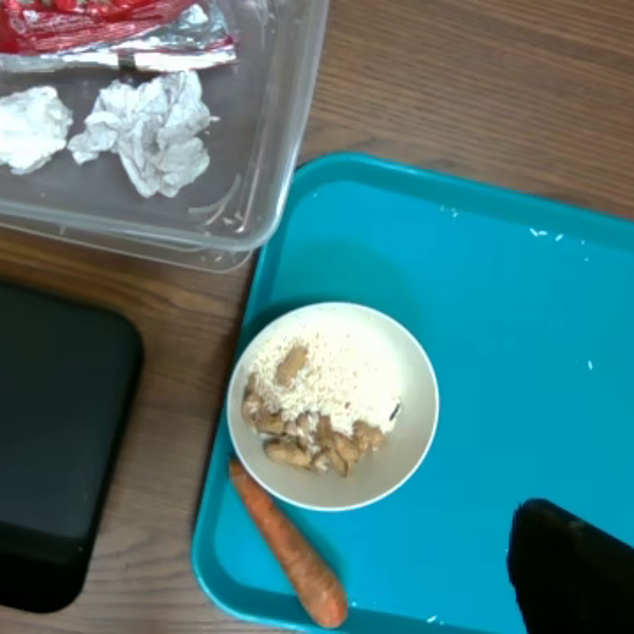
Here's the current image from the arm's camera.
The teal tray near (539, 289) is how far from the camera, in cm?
The depth is 36.8 cm.
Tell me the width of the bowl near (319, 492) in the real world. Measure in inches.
The bowl near (319, 492): about 4.8 in.
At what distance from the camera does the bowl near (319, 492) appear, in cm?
It's about 33.8 cm away.
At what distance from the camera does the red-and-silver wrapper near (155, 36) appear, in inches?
Maybe 12.1 in.
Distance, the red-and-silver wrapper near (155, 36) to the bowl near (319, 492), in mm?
Around 272 mm.
